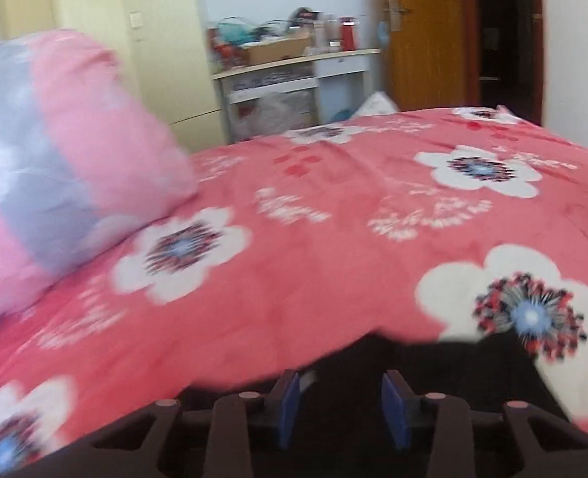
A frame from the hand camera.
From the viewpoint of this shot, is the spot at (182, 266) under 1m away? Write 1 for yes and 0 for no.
1
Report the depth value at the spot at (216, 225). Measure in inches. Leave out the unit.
25.4
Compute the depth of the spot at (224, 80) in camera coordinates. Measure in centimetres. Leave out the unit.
178.2
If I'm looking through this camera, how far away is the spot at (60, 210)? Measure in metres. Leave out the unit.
0.506
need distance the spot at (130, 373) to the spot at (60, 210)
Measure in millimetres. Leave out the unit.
295
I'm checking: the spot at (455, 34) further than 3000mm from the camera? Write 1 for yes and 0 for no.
0
